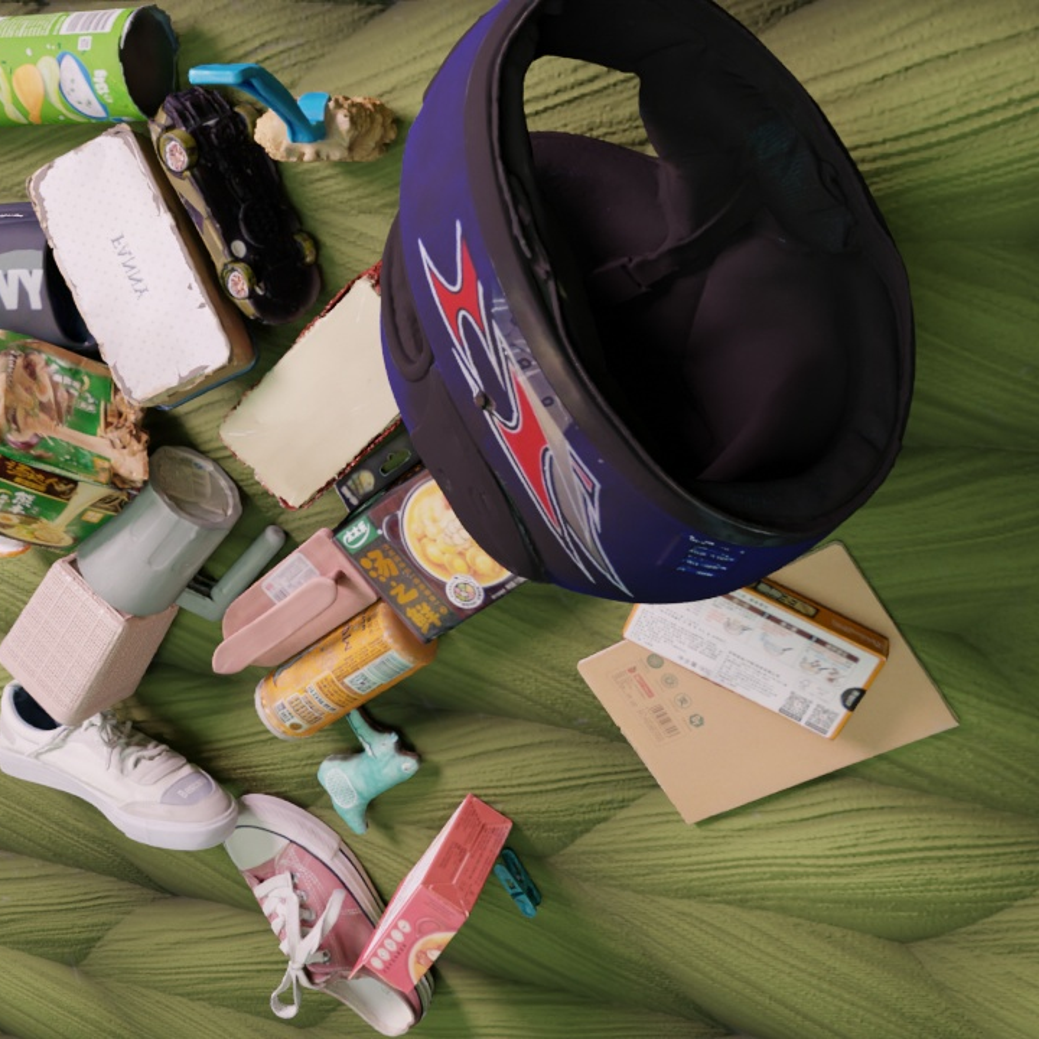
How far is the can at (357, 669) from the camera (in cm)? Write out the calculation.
Edge pixels: (263, 724), (409, 628)
Actual size parallel to the image plane ≈ 12.9 cm
Size in pixels = √((409 − 263)² + (724 − 628)²) = 175 px
Focal length ≈ 1320 px
Distance = focal length × actual size ÷ size in pixels = 1320 × 12.9 ÷ 175 = 97.3 cm
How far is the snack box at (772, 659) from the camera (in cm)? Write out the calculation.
Edge pixels: (638, 605), (853, 711)
Actual size parallel to the image plane ≈ 15.4 cm
Size in pixels = √((853 − 638)² + (711 − 605)²) = 240 px
Distance = focal length × actual size ÷ size in pixels = 1320 × 15.4 ÷ 240 = 84.7 cm
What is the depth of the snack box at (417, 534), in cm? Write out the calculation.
Edge pixels: (356, 467), (474, 614)
Actual size parallel to the image plane ≈ 12.9 cm
Size in pixels = √((474 − 356)² + (614 − 467)²) = 189 px
Distance = focal length × actual size ÷ size in pixels = 1320 × 12.9 ÷ 189 = 90.1 cm
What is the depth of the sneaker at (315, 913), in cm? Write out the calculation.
Edge pixels: (242, 796), (391, 1035)
Actual size parallel to the image plane ≈ 23.0 cm
Size in pixels = √((391 − 242)² + (1035 − 796)²) = 282 px
Distance = focal length × actual size ÷ size in pixels = 1320 × 23.0 ÷ 282 = 107.7 cm
